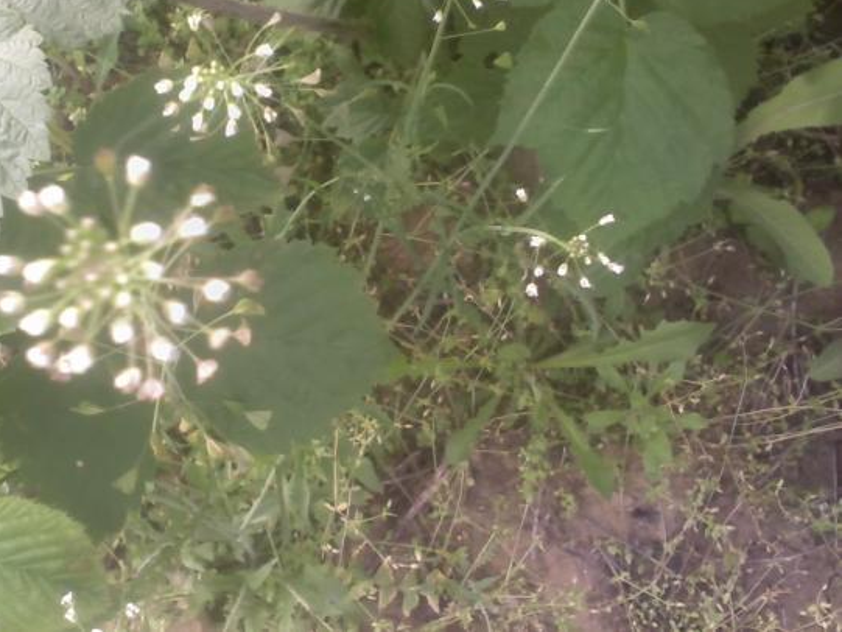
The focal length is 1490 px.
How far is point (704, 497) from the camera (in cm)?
65.0
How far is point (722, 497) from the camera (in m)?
0.651
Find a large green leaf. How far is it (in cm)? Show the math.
Position in the image: (623, 114)
Edges: (526, 42), (707, 179)
Apparent span = sqrt((707 - 526)^2 + (179 - 42)^2) = 227 px
Real span: about 7.8 cm
Distance from the camera = focal length * real span / apparent span = 1490 * 7.8 / 227 = 51.2 cm
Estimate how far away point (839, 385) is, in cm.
63.9
